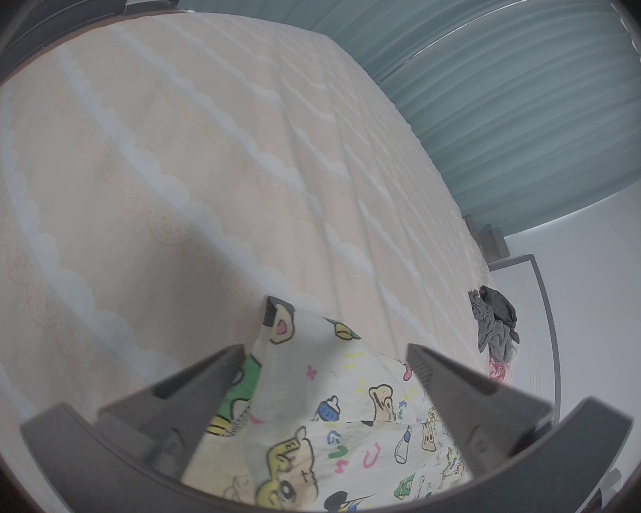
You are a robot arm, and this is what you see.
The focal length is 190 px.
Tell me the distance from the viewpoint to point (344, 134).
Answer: 25.4 cm.
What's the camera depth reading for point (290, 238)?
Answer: 13.8 cm.
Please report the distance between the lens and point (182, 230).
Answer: 9.3 cm.
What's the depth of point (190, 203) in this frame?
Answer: 9.9 cm.
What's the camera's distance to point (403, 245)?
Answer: 27.0 cm.
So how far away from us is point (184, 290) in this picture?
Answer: 8.6 cm.
